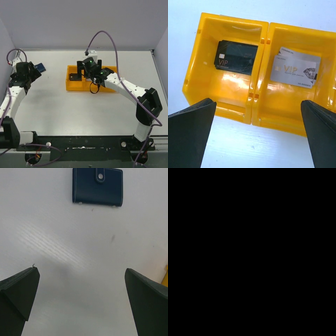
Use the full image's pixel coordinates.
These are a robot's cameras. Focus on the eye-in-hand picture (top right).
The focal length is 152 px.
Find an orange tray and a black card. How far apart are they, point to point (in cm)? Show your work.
Orange tray: at (228, 106), depth ≈ 29.3 cm
Black card: at (236, 57), depth ≈ 30.9 cm
Gap across the image ≈ 9.8 cm
Depth gap = 30.9 − 29.3 = 1.6 cm
Straight-line distance = √(gap across the image² + depth gap²) = √(9.8² + 1.6²) = 9.9 cm
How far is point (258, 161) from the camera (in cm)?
30.4
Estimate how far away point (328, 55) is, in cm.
27.2
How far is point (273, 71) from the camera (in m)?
0.311
